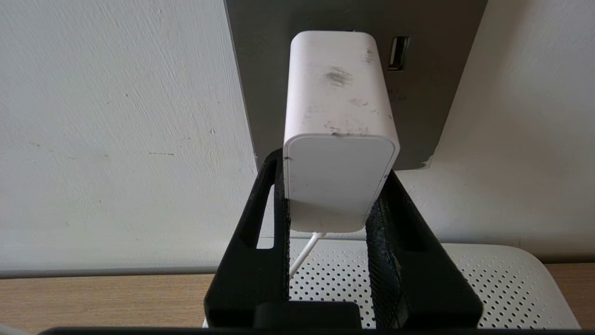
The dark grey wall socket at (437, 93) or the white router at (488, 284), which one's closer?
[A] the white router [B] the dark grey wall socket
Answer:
B
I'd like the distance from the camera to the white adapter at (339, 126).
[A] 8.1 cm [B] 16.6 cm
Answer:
A
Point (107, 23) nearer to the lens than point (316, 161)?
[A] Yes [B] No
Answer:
B
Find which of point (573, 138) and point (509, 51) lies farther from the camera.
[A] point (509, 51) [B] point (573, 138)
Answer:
B
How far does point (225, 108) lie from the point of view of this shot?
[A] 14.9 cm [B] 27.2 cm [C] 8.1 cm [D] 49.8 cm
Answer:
A
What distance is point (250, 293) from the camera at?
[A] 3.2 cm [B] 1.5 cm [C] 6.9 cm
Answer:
C
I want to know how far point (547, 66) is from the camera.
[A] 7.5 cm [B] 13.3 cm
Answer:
B
